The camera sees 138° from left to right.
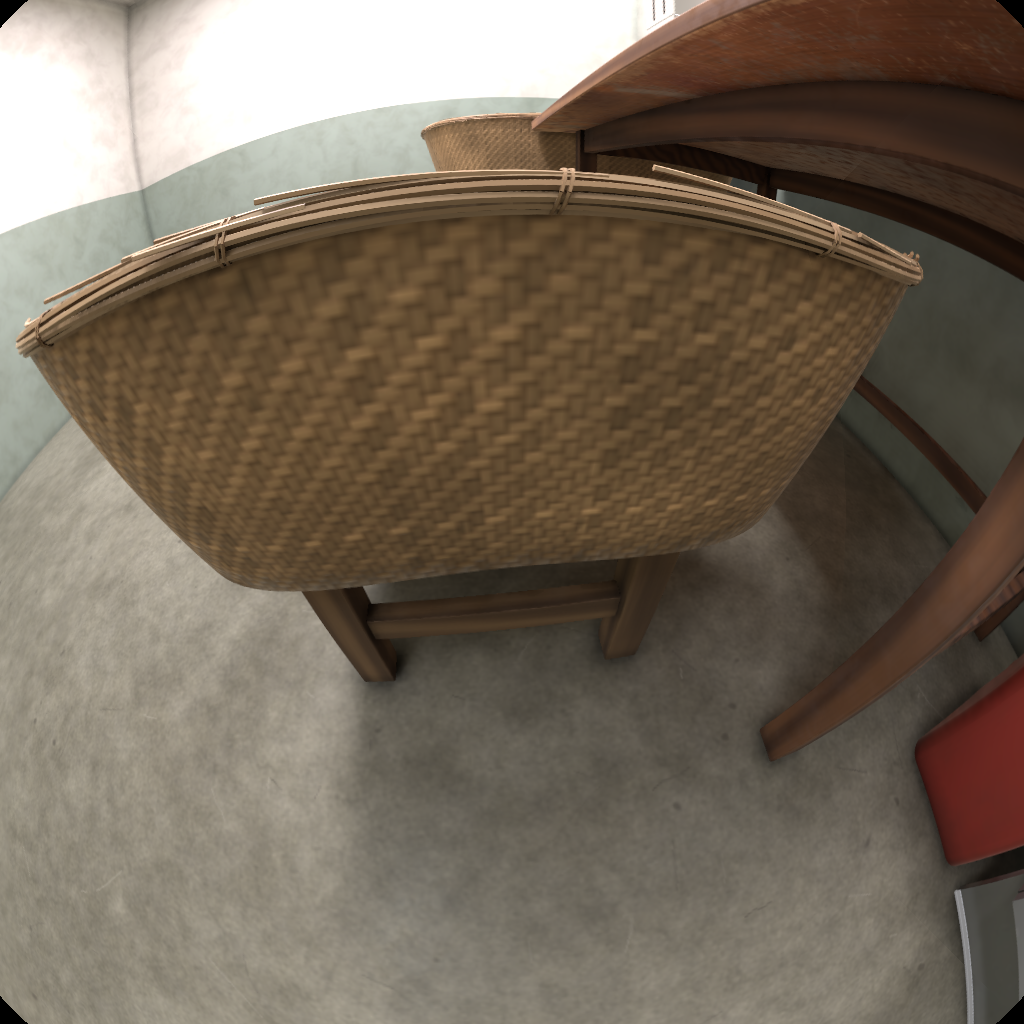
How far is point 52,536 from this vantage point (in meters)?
0.714

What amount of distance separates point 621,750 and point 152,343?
1.817ft

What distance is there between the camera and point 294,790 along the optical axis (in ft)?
1.315

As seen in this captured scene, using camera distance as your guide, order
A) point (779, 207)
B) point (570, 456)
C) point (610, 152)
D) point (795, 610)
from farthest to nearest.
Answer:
point (610, 152)
point (795, 610)
point (570, 456)
point (779, 207)

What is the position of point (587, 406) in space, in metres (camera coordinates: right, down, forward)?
(0.030, -0.042, 0.164)

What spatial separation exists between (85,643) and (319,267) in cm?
94.5

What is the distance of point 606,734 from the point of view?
464 millimetres

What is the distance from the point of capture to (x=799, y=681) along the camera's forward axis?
484 mm

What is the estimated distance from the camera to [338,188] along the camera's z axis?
0.083m

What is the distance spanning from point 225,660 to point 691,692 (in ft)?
2.238

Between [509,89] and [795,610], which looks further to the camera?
[509,89]

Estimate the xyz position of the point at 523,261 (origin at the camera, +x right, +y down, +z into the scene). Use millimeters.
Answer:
(3, -76, 114)

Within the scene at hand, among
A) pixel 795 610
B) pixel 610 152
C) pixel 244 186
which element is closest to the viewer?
pixel 795 610

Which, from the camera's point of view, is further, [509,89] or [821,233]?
[509,89]

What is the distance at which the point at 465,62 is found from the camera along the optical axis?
141.5 centimetres

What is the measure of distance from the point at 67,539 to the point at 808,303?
146.9cm

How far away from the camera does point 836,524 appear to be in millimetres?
701

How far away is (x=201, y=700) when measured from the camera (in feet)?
1.551

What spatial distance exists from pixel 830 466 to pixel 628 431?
99.3cm

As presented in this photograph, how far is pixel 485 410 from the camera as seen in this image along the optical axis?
0.161 meters

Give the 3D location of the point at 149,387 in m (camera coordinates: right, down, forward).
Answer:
(-0.138, -0.047, 0.115)

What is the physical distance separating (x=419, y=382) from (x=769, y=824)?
586 mm

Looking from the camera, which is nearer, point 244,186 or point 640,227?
point 640,227
